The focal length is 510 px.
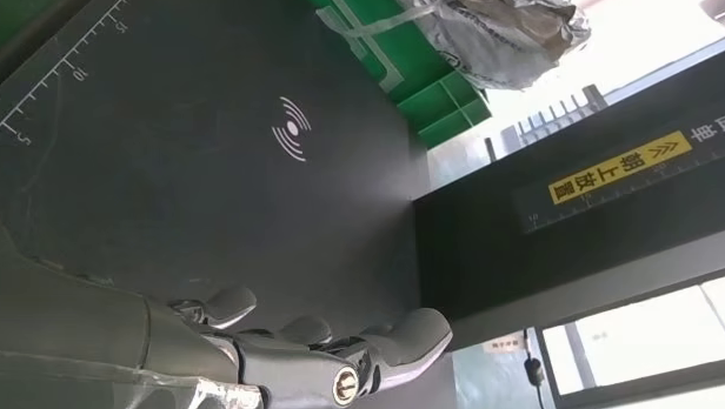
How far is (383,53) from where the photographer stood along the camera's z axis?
552 mm

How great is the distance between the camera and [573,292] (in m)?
0.35

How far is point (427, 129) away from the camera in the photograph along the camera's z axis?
61.6 centimetres

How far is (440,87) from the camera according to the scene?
22.69 inches

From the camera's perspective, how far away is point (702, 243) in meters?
0.31

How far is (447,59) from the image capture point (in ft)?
1.81

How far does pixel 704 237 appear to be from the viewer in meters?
0.31

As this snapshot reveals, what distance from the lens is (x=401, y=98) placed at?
23.20 inches
